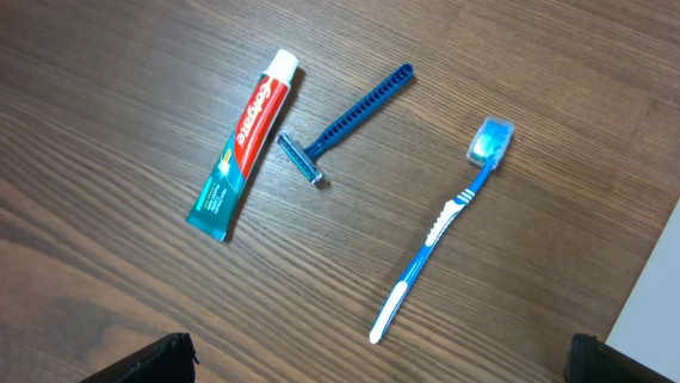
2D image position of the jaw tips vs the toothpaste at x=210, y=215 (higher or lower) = lower
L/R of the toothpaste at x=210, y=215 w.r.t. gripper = left
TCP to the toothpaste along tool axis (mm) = 181
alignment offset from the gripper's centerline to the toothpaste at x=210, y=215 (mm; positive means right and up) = [-124, -51]
